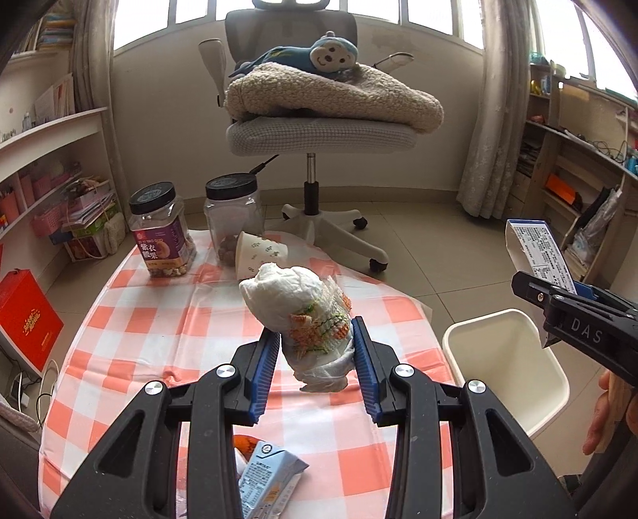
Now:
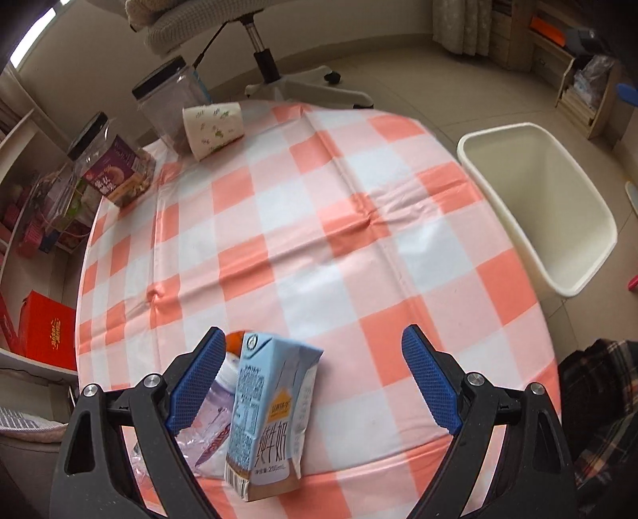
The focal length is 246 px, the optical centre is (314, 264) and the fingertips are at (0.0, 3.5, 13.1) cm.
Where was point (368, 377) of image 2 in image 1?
[334, 489]
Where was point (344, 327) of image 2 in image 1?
[326, 454]
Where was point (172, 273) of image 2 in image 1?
[193, 367]
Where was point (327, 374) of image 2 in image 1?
[306, 481]
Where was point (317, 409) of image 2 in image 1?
[292, 501]
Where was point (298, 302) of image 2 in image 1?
[296, 428]
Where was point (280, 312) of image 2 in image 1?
[281, 432]
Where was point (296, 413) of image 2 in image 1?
[277, 500]
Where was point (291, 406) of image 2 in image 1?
[276, 495]
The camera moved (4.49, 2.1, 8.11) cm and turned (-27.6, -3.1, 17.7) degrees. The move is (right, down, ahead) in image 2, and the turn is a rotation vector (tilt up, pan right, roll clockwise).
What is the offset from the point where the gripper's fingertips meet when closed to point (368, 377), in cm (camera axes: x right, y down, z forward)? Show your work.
Match in image 1: (334, 489)
Lens distortion: too large to triangulate
Estimated depth ≈ 16.6 cm
Right of the camera ≈ 4.0 cm
Down from the camera ≈ 8.4 cm
Offset = (right, down, depth) − fingertips = (4.0, 8.4, 16.6) − (0.0, 3.5, 13.1) = (4.0, 4.9, 3.5) cm
Between the fingers? no
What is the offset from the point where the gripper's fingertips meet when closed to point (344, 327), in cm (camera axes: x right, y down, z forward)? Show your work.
Match in image 1: (326, 454)
Lens distortion: too large to triangulate
Estimated depth ≈ 18.6 cm
Right of the camera ≈ 2.4 cm
Down from the camera ≈ 4.9 cm
Offset = (right, down, depth) − fingertips = (2.4, 4.9, 18.6) − (0.0, 3.5, 13.1) = (2.4, 1.4, 5.5) cm
Between the fingers? no
